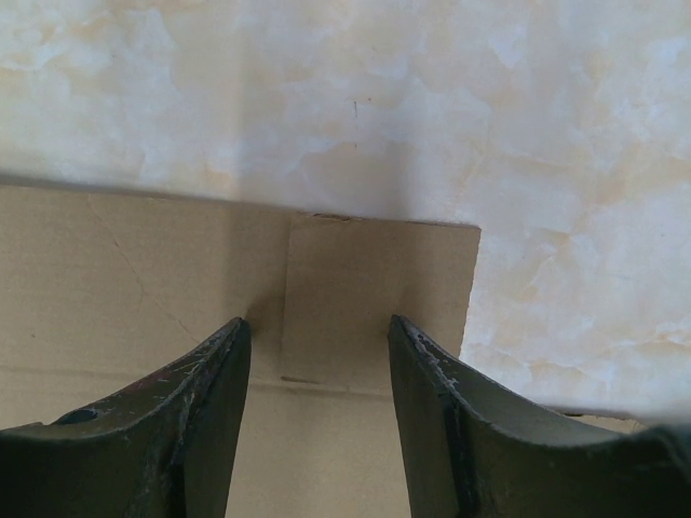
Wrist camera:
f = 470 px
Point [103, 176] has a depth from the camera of 14.1 cm.
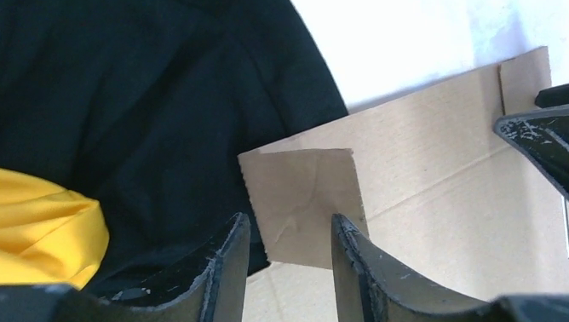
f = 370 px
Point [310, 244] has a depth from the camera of 16.1 cm.
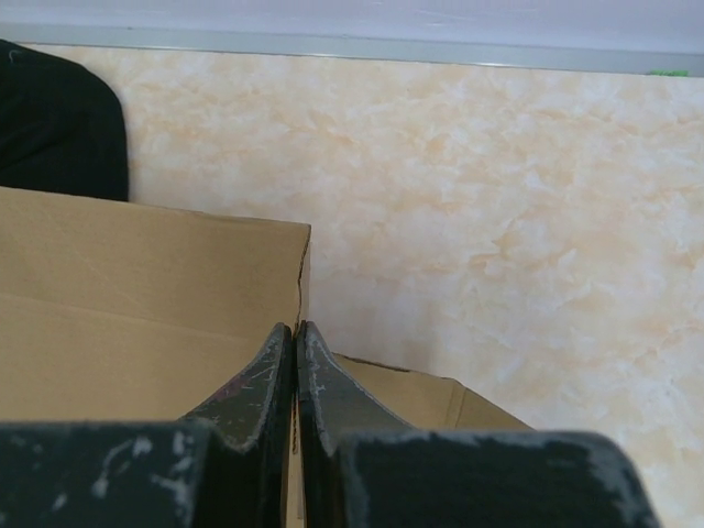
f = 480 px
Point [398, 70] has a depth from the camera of 42.0 cm.
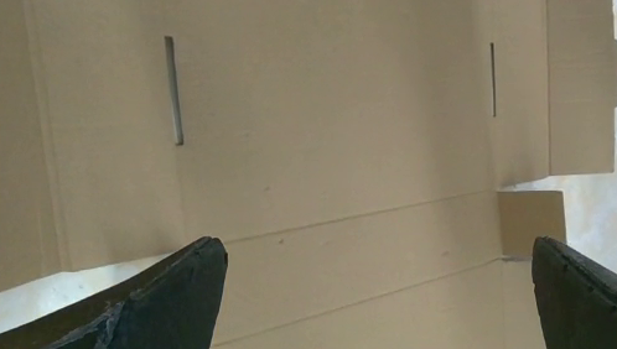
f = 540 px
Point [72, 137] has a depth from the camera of 29.0 cm.
